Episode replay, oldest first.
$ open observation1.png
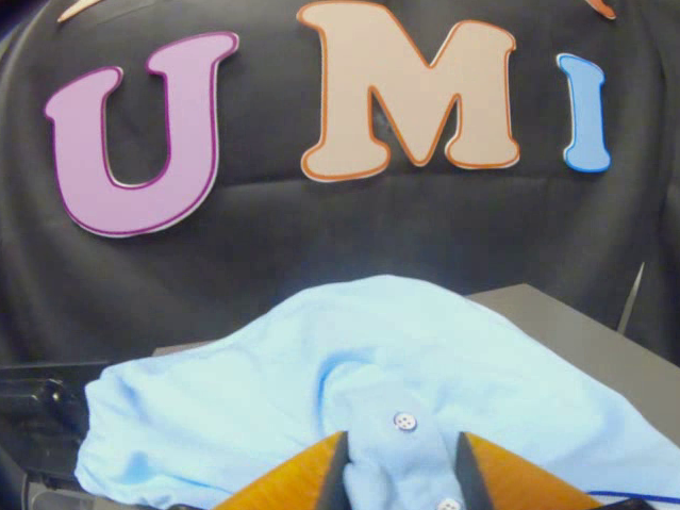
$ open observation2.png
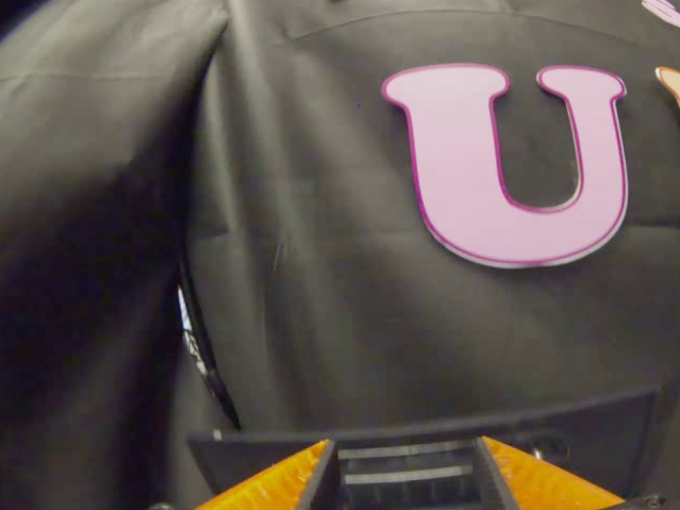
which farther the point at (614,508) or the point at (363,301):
the point at (363,301)
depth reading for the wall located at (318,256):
418 millimeters
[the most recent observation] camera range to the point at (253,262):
385 millimeters
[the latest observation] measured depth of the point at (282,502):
81 millimeters
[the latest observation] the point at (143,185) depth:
308 millimeters
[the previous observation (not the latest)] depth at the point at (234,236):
450 millimeters
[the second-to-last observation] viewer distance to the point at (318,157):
413 millimeters
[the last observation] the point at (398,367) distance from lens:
404 millimeters
